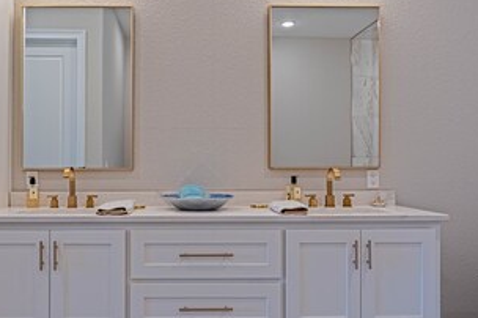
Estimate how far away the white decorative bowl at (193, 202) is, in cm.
275.4
